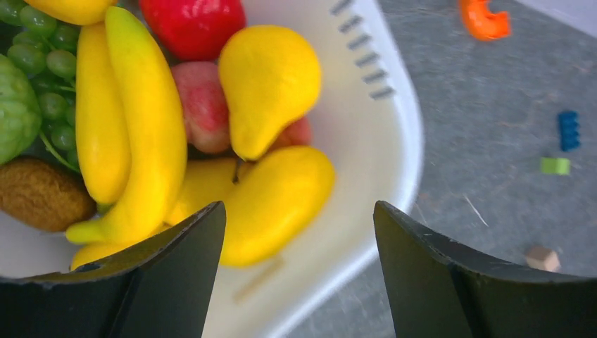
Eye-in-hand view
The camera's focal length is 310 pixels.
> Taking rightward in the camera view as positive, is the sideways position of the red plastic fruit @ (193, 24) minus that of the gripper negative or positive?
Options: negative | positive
negative
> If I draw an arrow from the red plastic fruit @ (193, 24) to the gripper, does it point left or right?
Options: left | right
right
